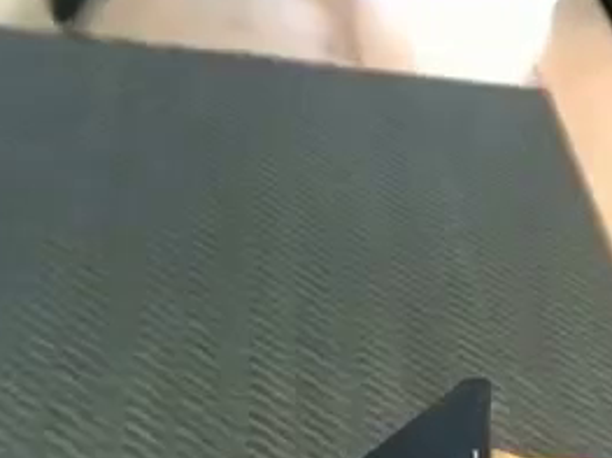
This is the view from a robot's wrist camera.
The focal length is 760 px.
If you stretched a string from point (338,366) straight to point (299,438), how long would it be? 3.2 centimetres
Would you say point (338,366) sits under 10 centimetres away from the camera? nope
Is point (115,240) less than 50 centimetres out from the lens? yep
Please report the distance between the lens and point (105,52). 38.5 centimetres
